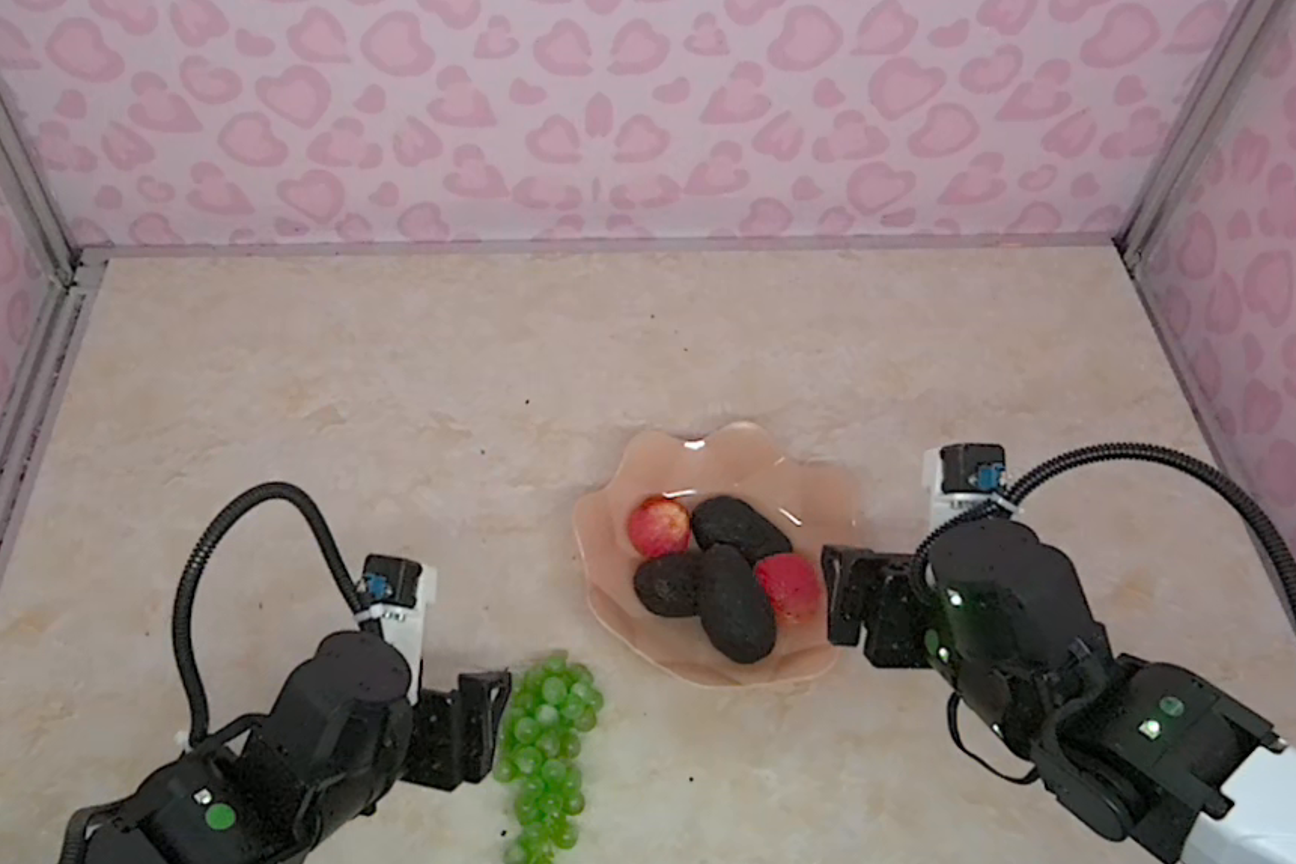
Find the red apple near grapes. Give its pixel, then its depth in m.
(658, 524), 0.946 m
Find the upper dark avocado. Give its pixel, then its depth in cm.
(667, 584), 91.6 cm
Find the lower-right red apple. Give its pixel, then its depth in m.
(794, 590), 0.900 m
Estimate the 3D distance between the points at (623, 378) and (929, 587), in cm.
47.2
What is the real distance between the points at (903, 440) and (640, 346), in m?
0.27
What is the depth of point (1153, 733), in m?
0.54
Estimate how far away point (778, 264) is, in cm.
122.7
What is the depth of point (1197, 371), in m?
1.17
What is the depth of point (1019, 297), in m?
1.20
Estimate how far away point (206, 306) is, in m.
1.20
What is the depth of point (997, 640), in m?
0.59
